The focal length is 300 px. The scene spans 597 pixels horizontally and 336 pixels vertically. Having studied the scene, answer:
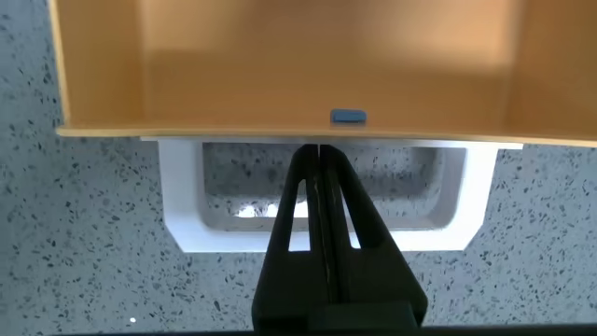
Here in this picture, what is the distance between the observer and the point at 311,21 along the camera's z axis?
13.9cm

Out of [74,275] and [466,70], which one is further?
[74,275]

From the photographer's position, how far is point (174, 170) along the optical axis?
151 millimetres

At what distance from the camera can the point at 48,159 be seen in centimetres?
15.9

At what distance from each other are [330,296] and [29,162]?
176 millimetres

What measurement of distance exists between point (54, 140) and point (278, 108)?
0.394ft

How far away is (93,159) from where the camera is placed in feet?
0.527

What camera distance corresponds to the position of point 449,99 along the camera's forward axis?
149 mm

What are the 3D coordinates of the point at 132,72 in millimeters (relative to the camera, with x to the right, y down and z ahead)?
(-69, -40, 128)

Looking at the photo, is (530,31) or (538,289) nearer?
(530,31)

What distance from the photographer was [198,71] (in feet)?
0.456

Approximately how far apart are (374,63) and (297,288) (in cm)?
11.3

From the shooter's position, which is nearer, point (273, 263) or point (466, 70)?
point (273, 263)

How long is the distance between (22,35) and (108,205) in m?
0.093

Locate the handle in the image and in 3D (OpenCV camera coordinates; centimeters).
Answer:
(186, 202), at (-5.4, 1.8, 15.5)

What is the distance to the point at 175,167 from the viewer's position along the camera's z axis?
15.1 cm

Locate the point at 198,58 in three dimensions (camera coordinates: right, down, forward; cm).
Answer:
(-4.4, -5.1, 14.0)

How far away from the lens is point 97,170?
16.2 cm
